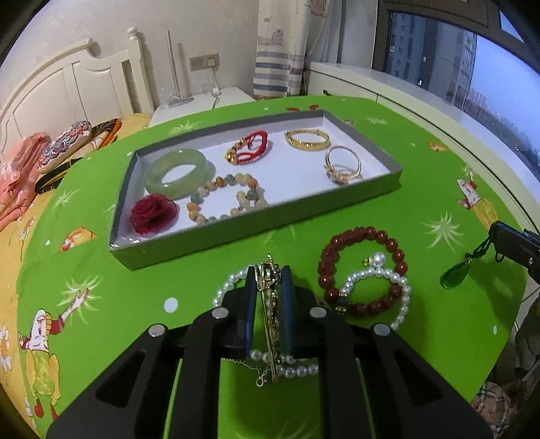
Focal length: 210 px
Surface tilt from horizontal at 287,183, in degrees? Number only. 0
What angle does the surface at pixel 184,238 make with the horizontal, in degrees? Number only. 89
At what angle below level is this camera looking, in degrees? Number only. 50
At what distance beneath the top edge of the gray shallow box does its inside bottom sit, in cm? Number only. 2.9
